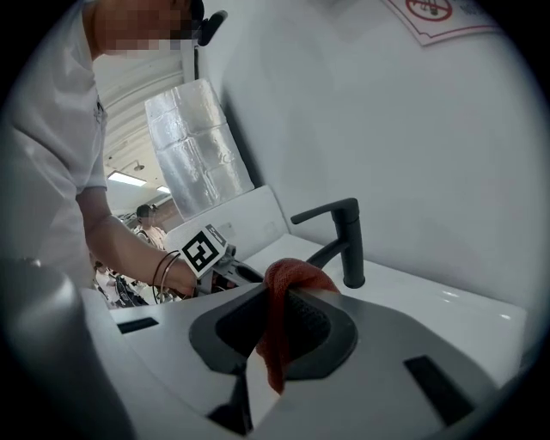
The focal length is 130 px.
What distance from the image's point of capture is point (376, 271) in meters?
0.22

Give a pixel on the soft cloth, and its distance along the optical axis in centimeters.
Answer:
(291,278), 9.9 centimeters

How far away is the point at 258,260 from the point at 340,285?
11.92 inches

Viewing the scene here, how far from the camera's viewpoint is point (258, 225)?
0.56m

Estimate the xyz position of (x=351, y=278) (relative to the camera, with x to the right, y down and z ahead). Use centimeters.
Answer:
(15.0, 11.6, 21.8)

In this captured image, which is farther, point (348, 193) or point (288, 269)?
point (348, 193)

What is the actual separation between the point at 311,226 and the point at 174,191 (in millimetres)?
581

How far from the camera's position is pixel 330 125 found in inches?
8.96

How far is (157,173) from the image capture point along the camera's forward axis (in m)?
2.77

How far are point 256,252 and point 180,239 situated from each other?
0.32m

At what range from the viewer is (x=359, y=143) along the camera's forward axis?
0.645 ft

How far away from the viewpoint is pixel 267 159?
502mm

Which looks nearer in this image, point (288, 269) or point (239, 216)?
point (288, 269)

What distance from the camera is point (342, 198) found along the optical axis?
0.953ft

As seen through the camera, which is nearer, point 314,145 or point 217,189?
point 314,145

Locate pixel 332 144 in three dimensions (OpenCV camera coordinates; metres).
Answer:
(0.125, -0.160, 0.249)

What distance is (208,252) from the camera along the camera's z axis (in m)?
0.20

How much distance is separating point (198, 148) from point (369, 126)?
0.61 meters
